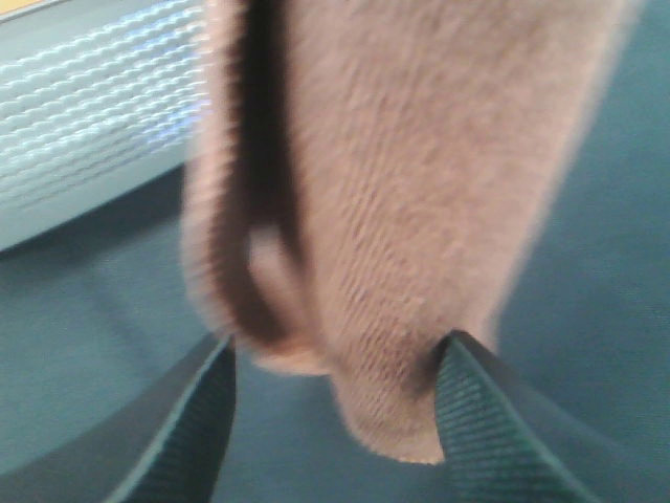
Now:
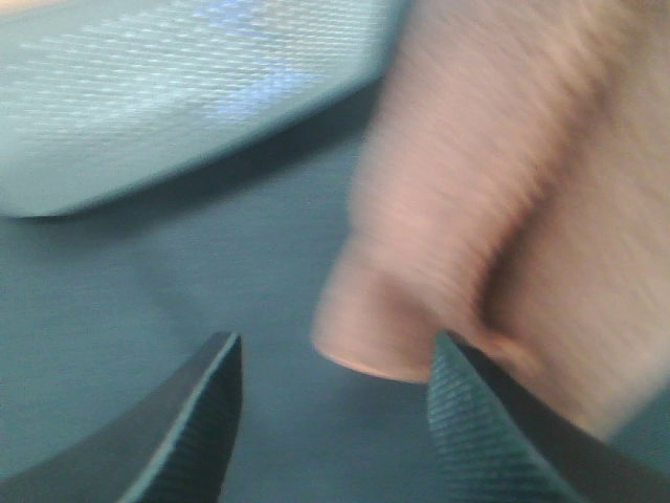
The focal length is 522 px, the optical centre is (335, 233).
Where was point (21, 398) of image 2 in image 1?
[19, 420]
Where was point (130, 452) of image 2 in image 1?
on the gripper
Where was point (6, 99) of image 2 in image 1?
out of view
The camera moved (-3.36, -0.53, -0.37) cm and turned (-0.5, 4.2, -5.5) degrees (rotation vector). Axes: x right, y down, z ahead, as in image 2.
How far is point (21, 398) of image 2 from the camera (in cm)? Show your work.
In image 1: (19, 420)
Lens distortion: small
Corrected for the turn = (19, 420) rotated by (0.5, -4.2, 5.5) degrees = (-52, 390)
Shift in x = -52 − 21 = -73 px
Pixels from centre = -52 − 335 = -387 px
Depth = (focal length × move right − pixels from centre × move ahead) / shift = (522 × (-3.36) − (-387) × (-0.37)) / (-73) = (-1753.92 − 143.19) / (-73) = -1897.11 / (-73) = 26.0 cm
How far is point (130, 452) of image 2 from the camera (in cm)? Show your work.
In image 1: it moves with the camera, so can't triangulate
Depth ≈ 7.4 cm
